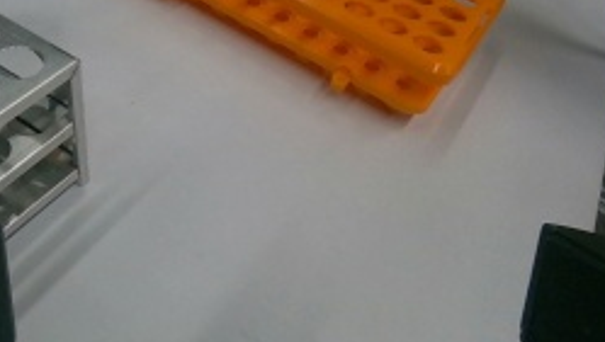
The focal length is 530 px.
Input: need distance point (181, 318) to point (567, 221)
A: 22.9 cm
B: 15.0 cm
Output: A: 22.9 cm
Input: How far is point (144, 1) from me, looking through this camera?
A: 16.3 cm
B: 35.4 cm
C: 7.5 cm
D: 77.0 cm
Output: B: 35.4 cm
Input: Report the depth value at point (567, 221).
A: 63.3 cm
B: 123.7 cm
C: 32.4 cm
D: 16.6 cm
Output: C: 32.4 cm
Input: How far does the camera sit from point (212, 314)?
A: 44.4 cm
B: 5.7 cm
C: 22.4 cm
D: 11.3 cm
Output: C: 22.4 cm
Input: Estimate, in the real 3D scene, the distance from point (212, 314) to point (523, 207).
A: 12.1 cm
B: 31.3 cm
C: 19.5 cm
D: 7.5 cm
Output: C: 19.5 cm
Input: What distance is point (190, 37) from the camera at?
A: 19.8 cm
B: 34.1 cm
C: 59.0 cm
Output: B: 34.1 cm
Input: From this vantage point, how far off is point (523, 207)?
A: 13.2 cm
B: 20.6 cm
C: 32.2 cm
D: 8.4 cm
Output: C: 32.2 cm
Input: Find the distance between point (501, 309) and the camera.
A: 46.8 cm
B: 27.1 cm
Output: B: 27.1 cm
